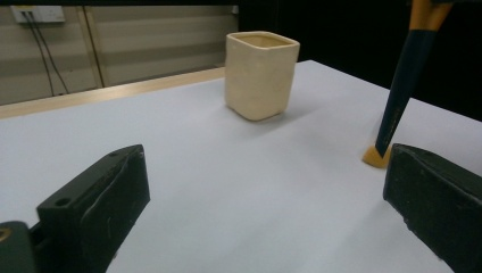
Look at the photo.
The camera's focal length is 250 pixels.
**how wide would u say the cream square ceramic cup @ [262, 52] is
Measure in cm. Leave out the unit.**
9.8

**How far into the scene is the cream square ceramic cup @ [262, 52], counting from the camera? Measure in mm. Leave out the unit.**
301

